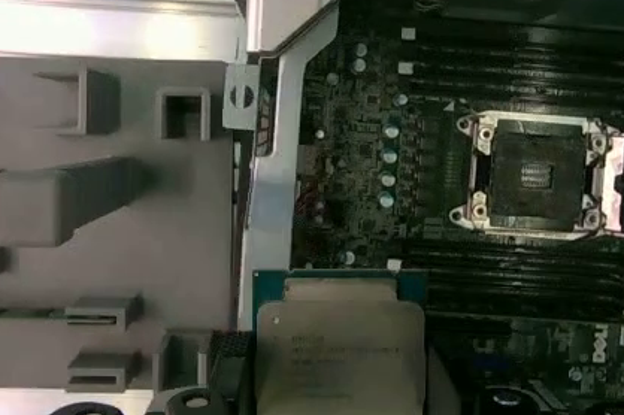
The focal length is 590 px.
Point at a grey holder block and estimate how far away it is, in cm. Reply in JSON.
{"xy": [99, 90], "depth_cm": 34.6}
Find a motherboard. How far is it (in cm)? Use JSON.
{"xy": [563, 173], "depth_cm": 36.1}
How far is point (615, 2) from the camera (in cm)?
27.4
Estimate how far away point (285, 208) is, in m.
0.215
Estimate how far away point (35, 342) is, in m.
0.369
